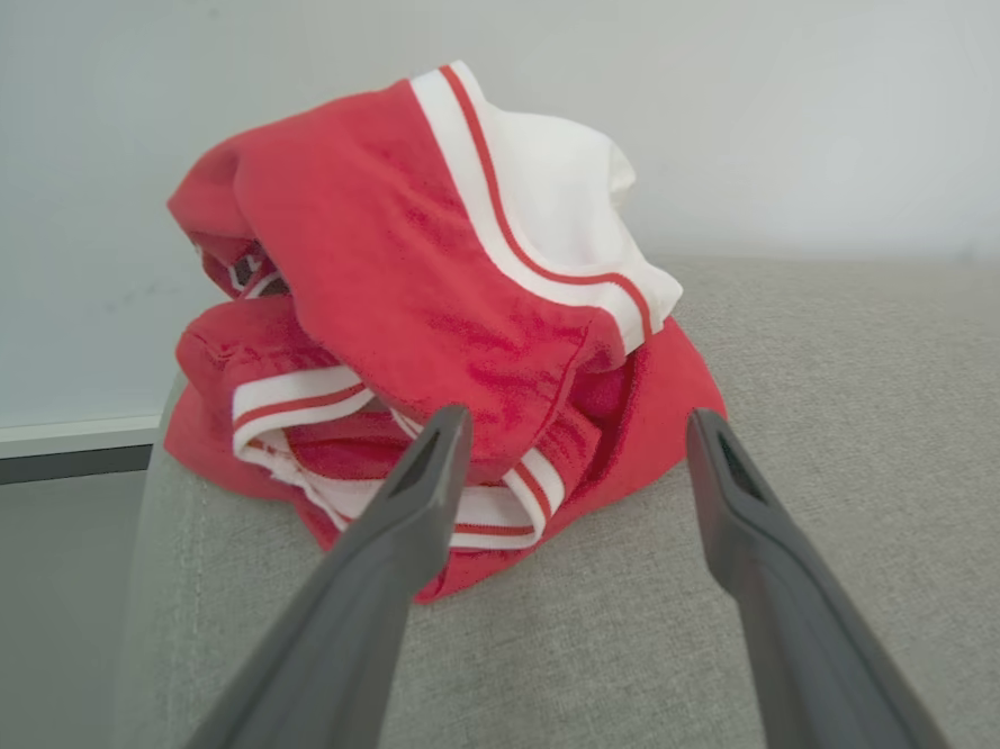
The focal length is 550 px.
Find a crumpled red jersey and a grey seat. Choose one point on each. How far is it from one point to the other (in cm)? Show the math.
Crumpled red jersey: pixel (428, 309), depth ≈ 12.9 cm
Grey seat: pixel (933, 479), depth ≈ 23.0 cm
Gap in the image plane ≈ 19.8 cm
Depth gap = 23.0 - 12.9 = 10.1 cm
Distance = √(gap in the image plane² + depth gap²) = √(19.8² + 10.1²) = 22.2 cm
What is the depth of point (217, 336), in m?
0.144
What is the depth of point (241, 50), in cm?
31.1
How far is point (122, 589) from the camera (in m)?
0.450
